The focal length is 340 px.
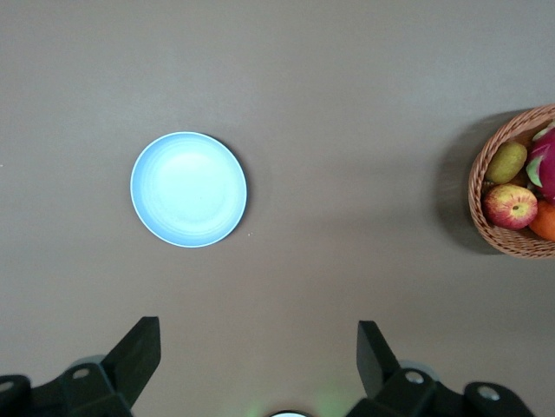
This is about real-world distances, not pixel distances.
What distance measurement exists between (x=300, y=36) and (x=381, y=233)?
36.3 centimetres

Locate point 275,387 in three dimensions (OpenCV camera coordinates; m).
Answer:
(-0.010, 0.359, 0.685)

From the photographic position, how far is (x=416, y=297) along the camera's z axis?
2.089 feet

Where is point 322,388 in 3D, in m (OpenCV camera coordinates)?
(0.086, 0.361, 0.684)

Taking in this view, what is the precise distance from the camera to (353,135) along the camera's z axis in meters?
0.57

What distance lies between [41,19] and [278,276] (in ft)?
1.92

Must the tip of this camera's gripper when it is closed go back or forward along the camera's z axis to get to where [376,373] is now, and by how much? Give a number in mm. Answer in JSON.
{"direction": "back", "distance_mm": 44}

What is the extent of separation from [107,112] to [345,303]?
0.55 meters

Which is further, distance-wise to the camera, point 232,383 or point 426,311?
point 232,383

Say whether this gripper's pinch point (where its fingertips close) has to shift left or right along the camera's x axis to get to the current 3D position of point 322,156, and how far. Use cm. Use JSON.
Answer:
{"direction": "right", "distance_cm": 8.3}

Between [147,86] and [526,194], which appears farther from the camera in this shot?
[147,86]

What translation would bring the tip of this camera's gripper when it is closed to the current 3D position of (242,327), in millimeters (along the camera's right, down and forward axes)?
(-64, 162, 491)

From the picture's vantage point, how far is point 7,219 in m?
0.61

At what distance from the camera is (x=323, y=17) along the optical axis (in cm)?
53.2

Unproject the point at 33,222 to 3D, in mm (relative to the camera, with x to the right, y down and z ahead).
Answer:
(-456, 19, 615)

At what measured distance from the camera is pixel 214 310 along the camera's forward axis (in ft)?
2.13

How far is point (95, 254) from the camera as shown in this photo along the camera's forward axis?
0.63m

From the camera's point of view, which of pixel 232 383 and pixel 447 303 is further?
pixel 232 383

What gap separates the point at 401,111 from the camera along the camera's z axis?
0.56m

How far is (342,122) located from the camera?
0.57 metres

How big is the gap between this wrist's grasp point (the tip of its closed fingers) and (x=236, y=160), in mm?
426

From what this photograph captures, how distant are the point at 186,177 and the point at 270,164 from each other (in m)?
0.15

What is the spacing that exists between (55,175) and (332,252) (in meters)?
0.52

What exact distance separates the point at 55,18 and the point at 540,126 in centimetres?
79.0

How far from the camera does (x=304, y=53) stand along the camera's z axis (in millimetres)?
544

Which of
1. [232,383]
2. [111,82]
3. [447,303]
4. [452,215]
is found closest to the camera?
[111,82]

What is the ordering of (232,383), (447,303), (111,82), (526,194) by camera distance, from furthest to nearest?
1. (232,383)
2. (447,303)
3. (111,82)
4. (526,194)
